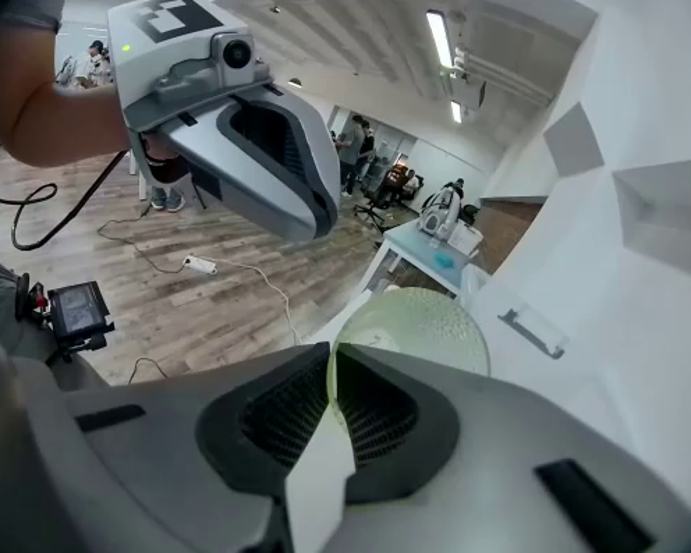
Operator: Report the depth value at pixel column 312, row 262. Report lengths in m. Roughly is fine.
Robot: 2.01 metres.
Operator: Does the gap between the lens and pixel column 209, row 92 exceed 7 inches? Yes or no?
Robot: No.
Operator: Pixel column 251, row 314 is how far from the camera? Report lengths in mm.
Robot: 1294 millimetres.
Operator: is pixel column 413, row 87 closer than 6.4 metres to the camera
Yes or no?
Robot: Yes.
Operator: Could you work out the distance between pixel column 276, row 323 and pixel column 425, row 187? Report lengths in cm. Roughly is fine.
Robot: 472 centimetres.
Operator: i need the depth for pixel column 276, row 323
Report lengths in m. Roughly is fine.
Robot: 1.33 metres.
